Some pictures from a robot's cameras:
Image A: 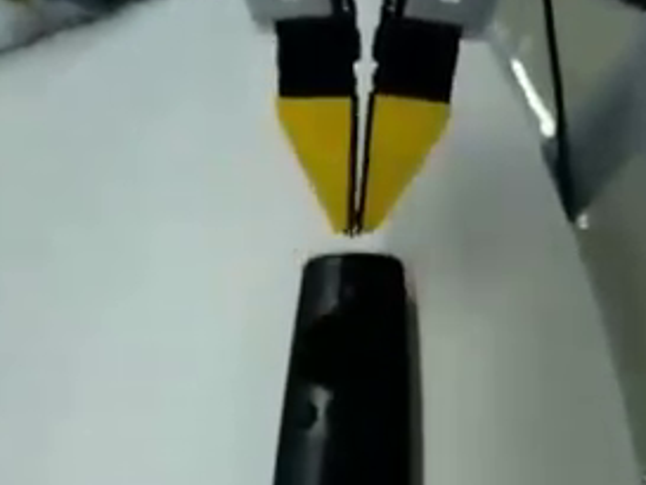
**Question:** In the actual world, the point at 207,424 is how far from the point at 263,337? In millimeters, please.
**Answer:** 38

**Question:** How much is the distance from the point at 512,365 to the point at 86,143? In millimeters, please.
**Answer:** 273

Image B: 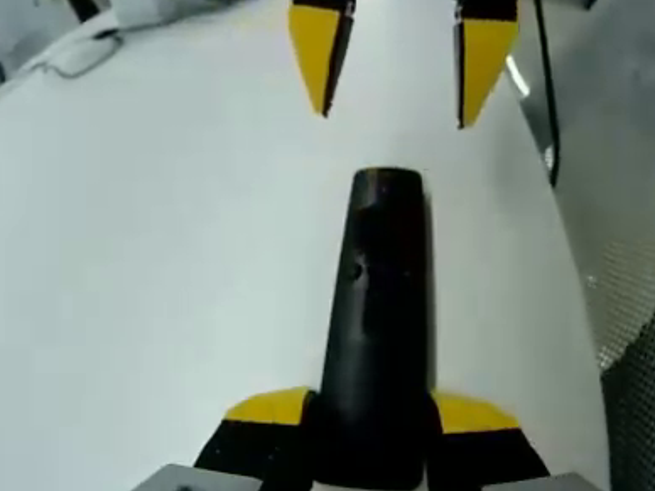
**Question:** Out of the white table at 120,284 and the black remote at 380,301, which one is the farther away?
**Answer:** white table

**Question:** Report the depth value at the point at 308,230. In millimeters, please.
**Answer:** 186

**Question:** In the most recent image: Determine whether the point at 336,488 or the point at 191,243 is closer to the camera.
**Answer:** point at 336,488

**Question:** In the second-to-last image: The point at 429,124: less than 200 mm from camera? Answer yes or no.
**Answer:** Yes

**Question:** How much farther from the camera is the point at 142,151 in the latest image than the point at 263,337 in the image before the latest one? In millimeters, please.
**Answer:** 80

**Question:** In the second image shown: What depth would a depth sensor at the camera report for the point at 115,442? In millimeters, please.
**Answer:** 123

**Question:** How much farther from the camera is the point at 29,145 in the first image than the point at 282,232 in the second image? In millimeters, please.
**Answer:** 116

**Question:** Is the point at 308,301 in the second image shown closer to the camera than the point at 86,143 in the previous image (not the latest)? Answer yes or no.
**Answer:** Yes

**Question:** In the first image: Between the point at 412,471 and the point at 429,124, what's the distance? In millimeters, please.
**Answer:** 93

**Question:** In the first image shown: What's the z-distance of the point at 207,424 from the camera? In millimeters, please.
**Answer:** 148

